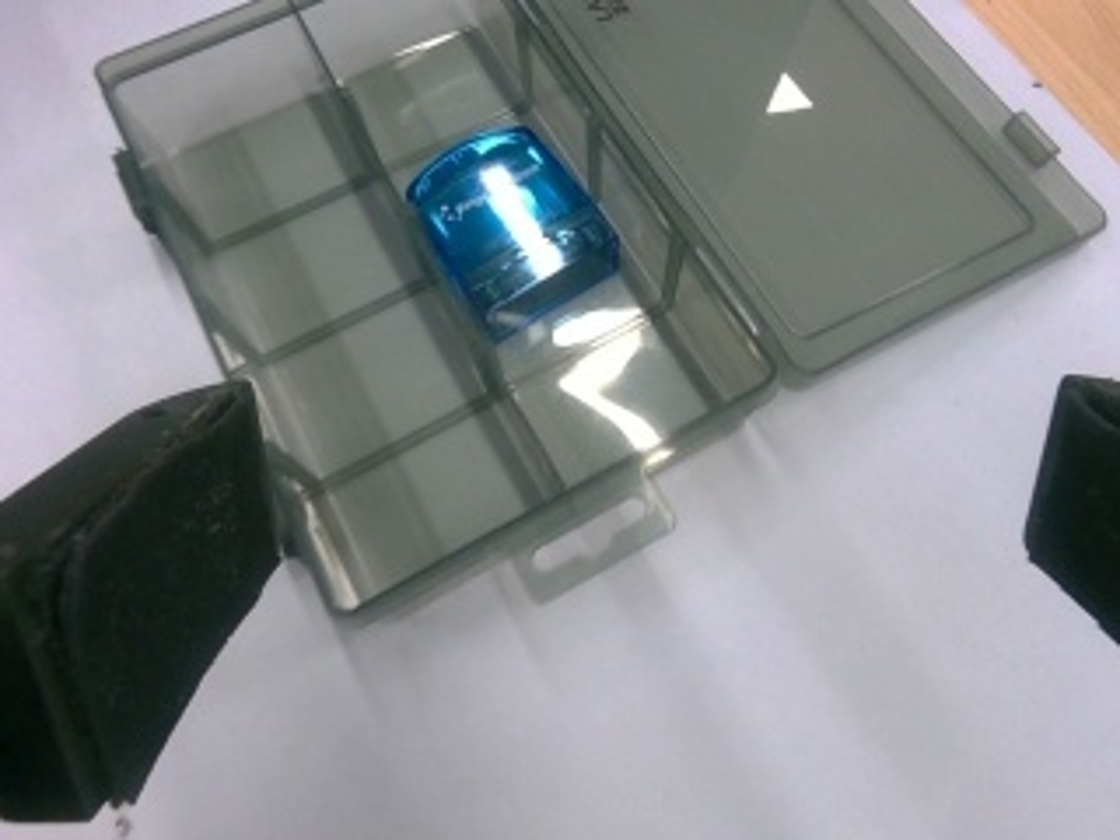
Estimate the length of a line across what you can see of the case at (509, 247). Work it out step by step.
Actual size ~ 28.5 cm
Edges: (228, 374), (949, 50)
Size in the image = sqrt((949 - 228)**2 + (374 - 50)**2) = 790 px
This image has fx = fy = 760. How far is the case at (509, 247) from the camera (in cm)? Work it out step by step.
Distance = focal length * actual size / size in the image = 760 * 28.5 / 790 = 27.4 cm
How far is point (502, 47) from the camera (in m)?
0.293
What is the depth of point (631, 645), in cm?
21.9
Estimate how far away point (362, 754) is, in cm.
20.9
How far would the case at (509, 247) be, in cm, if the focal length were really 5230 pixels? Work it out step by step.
Distance = focal length * actual size / size in the image = 5230 * 28.5 / 790 = 188.7 cm
